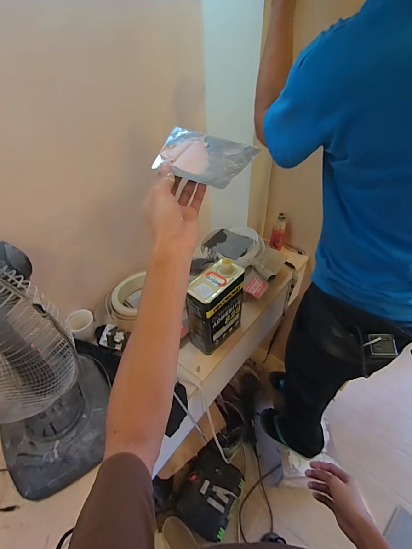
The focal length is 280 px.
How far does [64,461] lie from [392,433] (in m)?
1.511

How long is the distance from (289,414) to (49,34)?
1.391 metres

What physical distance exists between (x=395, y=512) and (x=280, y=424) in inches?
23.43

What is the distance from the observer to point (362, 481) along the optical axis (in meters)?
1.232

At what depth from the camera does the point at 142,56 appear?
29.05 inches

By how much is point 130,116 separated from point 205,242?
0.443 metres

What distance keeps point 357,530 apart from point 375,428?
1183 mm

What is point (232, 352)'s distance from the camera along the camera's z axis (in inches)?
39.69

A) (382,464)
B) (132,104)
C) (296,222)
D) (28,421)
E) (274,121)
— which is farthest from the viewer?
(382,464)

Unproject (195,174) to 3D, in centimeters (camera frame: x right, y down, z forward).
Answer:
(-1.3, -13.7, 38.3)

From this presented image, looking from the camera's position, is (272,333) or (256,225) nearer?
(256,225)

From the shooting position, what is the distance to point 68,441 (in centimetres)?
65.2

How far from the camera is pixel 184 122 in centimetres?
88.0

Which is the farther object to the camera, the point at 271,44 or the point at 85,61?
the point at 85,61

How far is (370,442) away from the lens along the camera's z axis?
4.386 ft

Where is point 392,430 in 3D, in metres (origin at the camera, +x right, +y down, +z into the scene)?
(0.955, 0.795, 1.386)

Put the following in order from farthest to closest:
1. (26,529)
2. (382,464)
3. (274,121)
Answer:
(382,464) → (26,529) → (274,121)

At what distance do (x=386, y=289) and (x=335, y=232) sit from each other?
0.153 metres

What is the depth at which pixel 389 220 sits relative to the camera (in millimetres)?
460

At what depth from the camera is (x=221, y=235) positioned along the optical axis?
3.369ft

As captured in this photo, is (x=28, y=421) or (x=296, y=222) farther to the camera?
(x=296, y=222)

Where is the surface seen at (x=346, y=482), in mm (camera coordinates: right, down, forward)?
(275, 408, 534)

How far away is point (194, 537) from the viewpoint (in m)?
1.165
